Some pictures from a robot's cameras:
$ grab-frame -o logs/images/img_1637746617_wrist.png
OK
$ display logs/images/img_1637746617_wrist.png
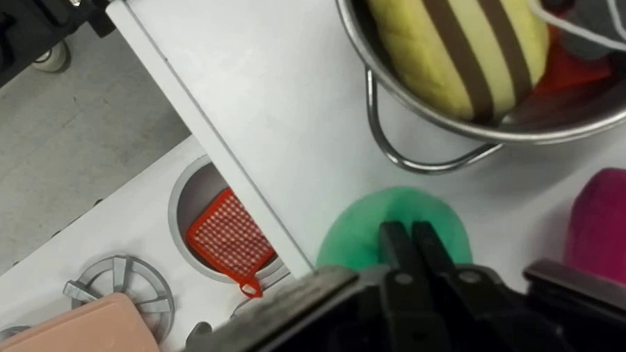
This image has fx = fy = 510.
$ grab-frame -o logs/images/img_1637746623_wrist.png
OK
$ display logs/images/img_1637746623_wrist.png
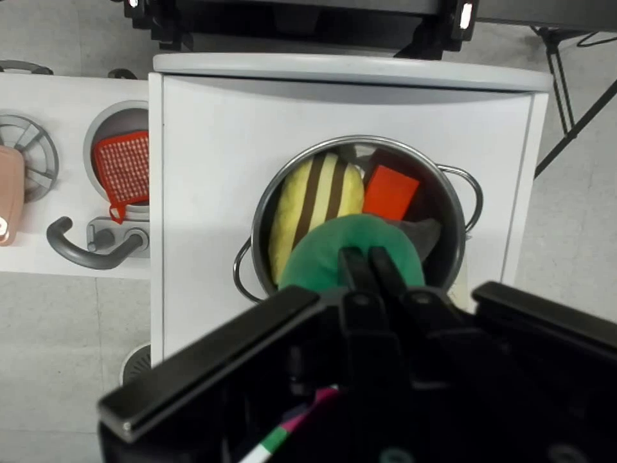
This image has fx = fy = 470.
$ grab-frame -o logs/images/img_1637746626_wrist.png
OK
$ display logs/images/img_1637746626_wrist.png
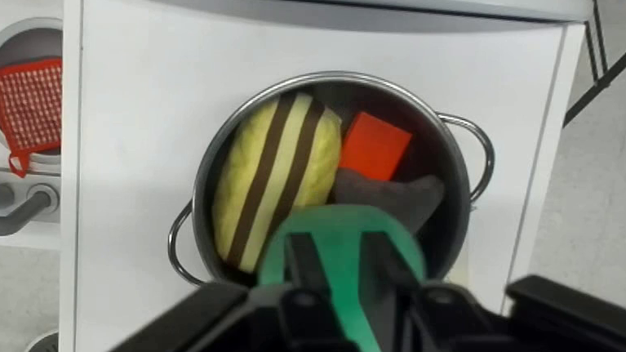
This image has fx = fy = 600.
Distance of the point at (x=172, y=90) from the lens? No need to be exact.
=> 30 cm
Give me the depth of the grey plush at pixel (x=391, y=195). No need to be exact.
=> 28 cm
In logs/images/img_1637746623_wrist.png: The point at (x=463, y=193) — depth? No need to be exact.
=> 30 cm
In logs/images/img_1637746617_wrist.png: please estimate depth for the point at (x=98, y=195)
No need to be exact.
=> 110 cm
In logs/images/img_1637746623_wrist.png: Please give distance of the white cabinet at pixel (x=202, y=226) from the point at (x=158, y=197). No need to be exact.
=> 4 cm
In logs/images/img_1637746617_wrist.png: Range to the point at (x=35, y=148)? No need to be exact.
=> 111 cm
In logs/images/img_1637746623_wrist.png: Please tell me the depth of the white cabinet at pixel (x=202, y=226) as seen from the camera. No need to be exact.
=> 32 cm
